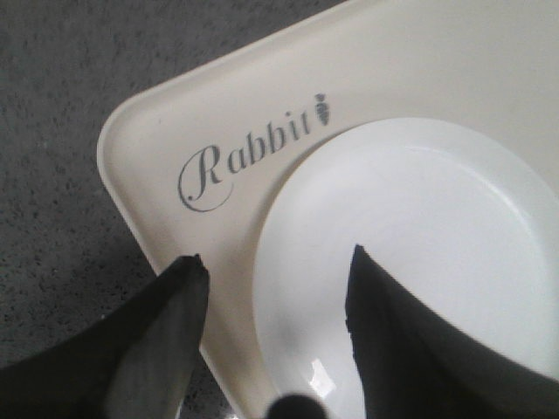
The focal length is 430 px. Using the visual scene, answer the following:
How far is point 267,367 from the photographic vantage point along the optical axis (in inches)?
7.50

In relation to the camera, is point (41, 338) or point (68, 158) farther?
point (68, 158)

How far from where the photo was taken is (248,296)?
0.702 ft

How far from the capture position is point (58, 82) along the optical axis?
0.226 m

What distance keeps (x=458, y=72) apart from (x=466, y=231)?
106mm

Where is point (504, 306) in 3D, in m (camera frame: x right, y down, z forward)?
(0.123, 0.064, 0.238)

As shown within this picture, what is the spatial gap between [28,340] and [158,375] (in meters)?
0.140

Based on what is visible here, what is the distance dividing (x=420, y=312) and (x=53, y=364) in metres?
0.069

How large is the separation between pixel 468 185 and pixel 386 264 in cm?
7.4

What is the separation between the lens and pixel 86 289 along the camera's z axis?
0.665 ft

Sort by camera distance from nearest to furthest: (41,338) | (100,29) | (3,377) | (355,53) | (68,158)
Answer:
(3,377) < (41,338) < (68,158) < (100,29) < (355,53)

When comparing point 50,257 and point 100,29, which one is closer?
point 50,257

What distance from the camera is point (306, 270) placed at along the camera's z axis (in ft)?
0.723

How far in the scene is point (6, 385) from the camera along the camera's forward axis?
63mm

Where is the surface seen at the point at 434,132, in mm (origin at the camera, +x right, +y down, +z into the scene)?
(86, -32, 240)

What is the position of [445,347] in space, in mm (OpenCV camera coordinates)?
(29, 28, 76)

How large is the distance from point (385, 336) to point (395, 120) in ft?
0.523

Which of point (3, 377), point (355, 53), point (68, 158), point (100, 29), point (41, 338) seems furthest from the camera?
point (355, 53)

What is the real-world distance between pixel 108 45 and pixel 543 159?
0.271 metres

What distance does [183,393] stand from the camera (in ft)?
0.359

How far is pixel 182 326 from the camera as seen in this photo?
0.336 ft

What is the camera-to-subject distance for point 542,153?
27.5cm

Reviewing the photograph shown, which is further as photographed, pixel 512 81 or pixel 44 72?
pixel 512 81
